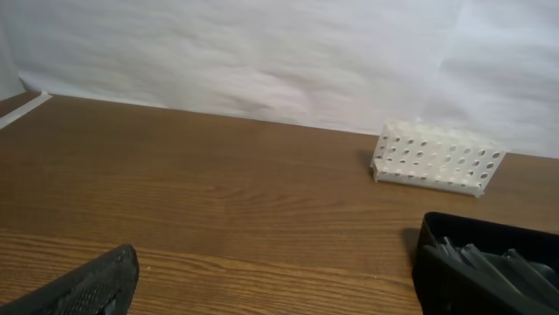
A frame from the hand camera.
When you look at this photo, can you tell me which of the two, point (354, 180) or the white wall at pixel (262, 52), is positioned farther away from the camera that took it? The white wall at pixel (262, 52), it's more distant.
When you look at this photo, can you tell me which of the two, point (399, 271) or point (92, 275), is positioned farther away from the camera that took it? Point (399, 271), it's more distant.
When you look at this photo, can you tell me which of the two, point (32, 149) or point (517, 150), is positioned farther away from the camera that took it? Point (517, 150), it's more distant.
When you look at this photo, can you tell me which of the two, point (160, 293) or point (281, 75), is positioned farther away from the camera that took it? Point (281, 75), it's more distant.
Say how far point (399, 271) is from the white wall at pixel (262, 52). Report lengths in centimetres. The distance is about 46.1 centimeters.
